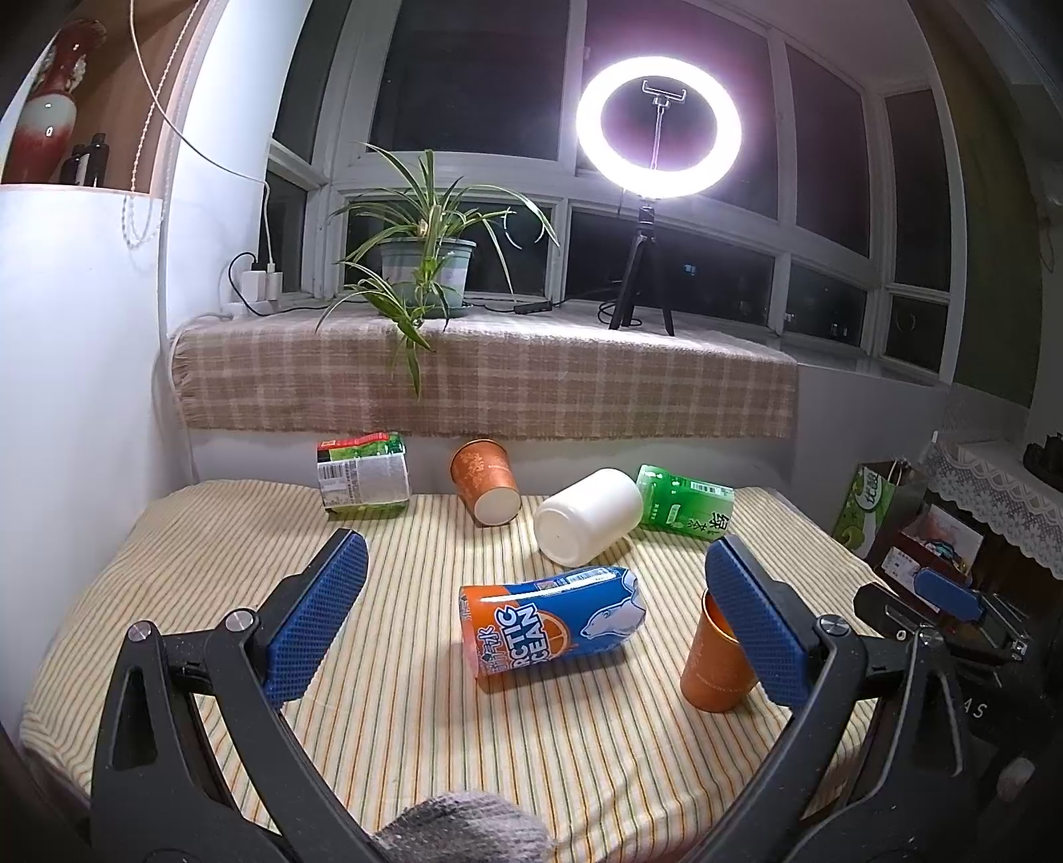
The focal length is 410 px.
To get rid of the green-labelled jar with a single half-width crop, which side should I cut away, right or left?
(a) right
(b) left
b
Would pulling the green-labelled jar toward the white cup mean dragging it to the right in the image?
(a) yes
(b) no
a
